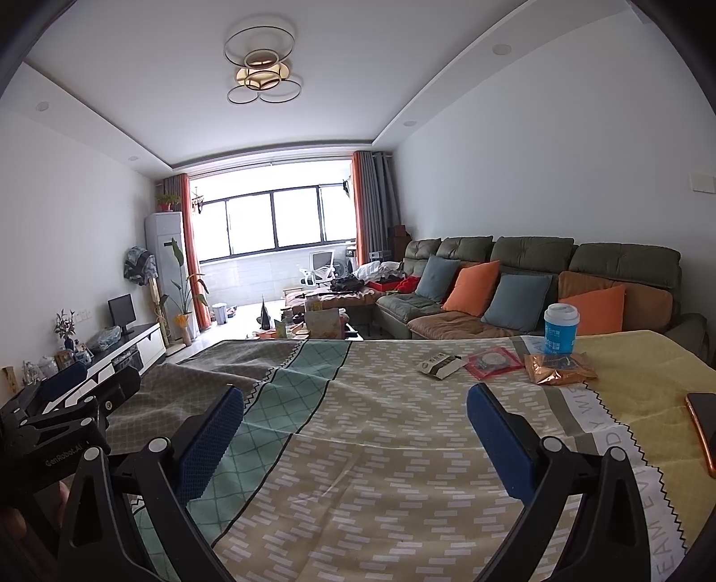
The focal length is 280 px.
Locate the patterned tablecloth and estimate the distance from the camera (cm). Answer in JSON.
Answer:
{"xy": [381, 447], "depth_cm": 22.3}

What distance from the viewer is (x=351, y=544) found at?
0.426 ft

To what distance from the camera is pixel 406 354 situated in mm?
414

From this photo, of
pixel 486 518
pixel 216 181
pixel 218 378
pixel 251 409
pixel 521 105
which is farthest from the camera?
pixel 216 181

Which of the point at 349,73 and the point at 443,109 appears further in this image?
the point at 443,109

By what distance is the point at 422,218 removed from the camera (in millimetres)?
3236

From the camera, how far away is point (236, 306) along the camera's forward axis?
4584mm

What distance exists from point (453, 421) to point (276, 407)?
0.671ft

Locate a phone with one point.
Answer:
[704, 425]

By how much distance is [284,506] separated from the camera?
0.538 feet

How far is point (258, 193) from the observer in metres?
4.646

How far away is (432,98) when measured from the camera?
6.705 feet

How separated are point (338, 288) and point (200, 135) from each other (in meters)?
2.391

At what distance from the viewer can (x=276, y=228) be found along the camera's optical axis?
488.5 centimetres

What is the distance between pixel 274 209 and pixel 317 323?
4.224 m

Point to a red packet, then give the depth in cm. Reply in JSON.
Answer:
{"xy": [494, 361], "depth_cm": 34.5}

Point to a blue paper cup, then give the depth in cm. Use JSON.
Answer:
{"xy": [561, 329], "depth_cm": 30.9}

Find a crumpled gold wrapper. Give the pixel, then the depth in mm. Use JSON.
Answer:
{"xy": [559, 375], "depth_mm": 265}

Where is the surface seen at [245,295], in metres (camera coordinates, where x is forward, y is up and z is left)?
(4.733, 0.246, 1.964)

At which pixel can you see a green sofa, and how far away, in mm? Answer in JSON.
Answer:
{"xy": [533, 255], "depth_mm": 1435}

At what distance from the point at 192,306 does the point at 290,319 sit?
7.098 feet

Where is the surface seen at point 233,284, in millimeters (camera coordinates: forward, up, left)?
(4668, 442, 2188)

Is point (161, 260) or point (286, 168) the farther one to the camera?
point (286, 168)
